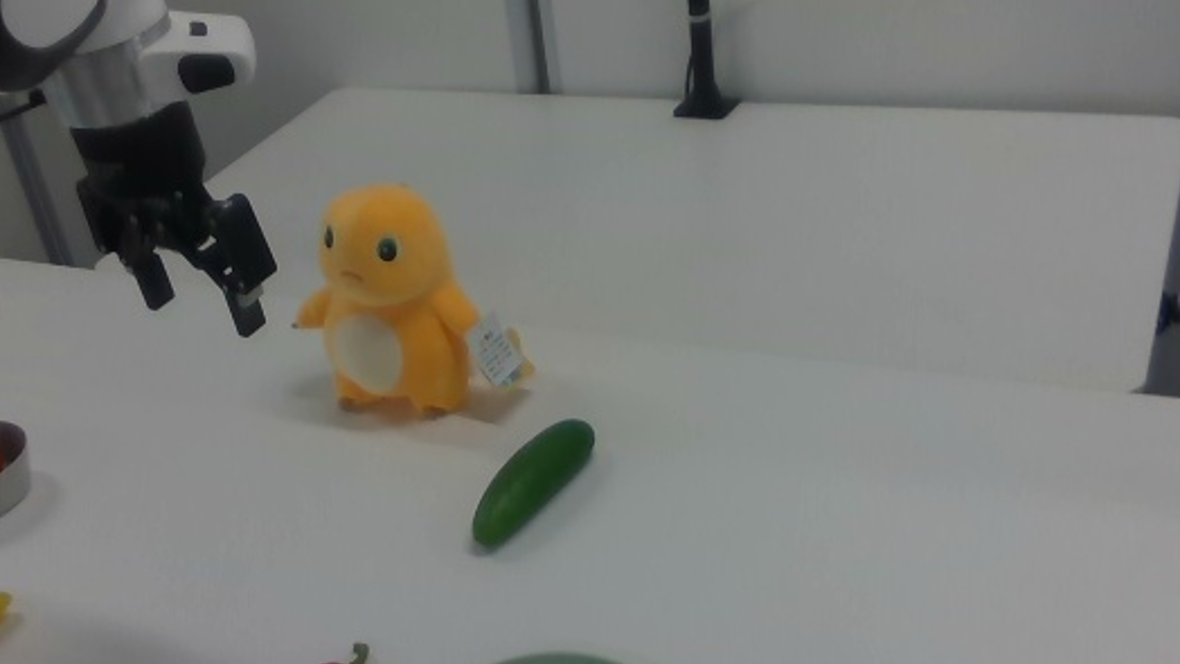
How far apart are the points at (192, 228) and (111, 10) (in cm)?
15.1
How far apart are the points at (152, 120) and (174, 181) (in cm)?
4.0
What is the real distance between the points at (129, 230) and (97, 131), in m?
0.09
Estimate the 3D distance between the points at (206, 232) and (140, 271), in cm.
8.3
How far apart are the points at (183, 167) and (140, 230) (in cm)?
7.2
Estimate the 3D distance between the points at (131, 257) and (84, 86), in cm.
16.4
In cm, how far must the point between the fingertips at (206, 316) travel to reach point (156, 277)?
4.9
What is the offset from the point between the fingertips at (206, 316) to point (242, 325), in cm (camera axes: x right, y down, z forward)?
3.3, 0.8, -3.8
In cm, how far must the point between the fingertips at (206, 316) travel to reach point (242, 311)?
5.4
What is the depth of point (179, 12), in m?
0.86
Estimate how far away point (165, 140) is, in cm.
85.2
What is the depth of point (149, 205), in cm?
89.8
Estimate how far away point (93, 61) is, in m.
0.80
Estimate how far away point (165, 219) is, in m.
0.89
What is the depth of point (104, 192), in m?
0.87
